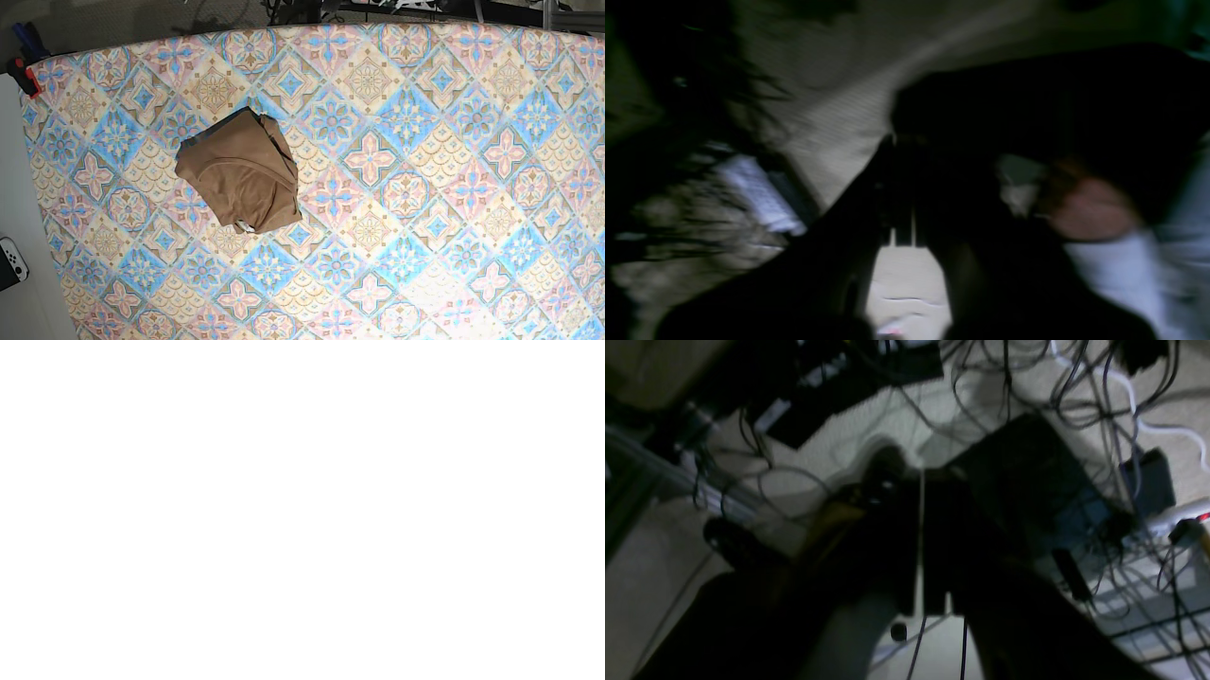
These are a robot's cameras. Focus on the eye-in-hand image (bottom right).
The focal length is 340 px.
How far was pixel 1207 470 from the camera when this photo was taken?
0.867 ft

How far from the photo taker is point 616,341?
0.226 m

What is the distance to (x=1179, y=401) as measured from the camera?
229mm

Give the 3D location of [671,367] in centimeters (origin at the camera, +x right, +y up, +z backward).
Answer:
(-15.3, 9.3, -23.5)

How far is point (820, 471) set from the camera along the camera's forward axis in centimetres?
28.6

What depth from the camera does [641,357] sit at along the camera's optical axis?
0.232m

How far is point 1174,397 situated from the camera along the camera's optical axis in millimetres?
228

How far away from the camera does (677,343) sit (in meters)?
0.226

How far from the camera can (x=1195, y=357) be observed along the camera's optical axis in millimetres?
209

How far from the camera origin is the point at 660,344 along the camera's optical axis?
22.6 cm
